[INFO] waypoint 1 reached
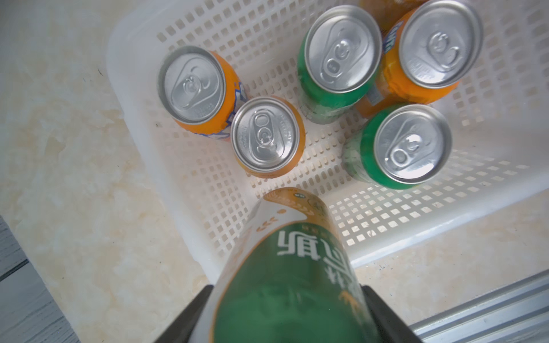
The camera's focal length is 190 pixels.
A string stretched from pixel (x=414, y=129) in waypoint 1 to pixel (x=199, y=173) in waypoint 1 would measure 197 mm.
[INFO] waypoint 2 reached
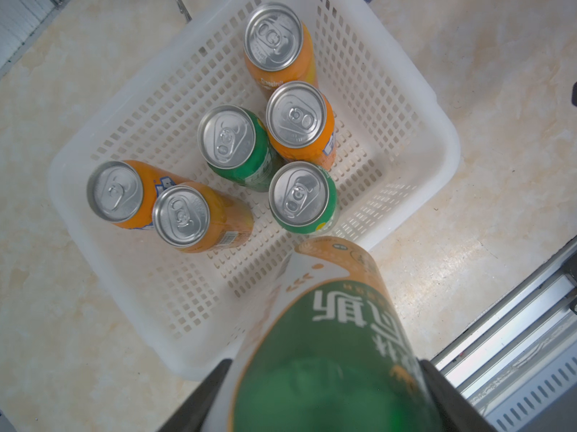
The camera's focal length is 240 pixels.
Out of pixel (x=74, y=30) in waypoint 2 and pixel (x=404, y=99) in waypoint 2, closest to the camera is pixel (x=404, y=99) in waypoint 2.
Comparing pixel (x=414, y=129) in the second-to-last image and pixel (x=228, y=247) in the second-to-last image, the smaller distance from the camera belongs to pixel (x=414, y=129) in the second-to-last image.
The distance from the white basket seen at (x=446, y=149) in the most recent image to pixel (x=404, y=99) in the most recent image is 58 mm.
